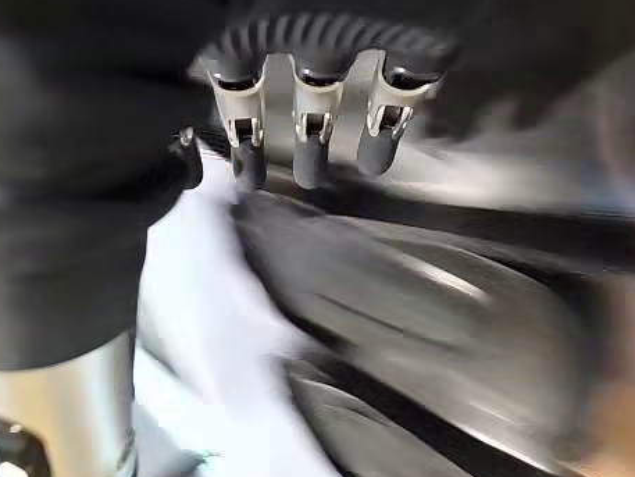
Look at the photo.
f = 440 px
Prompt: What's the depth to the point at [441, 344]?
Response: 279 mm

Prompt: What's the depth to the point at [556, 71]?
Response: 176 mm

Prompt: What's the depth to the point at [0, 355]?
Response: 58 mm

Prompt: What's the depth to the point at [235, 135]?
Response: 166 mm

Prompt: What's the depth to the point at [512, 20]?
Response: 173 mm

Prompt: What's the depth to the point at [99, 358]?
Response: 66 mm

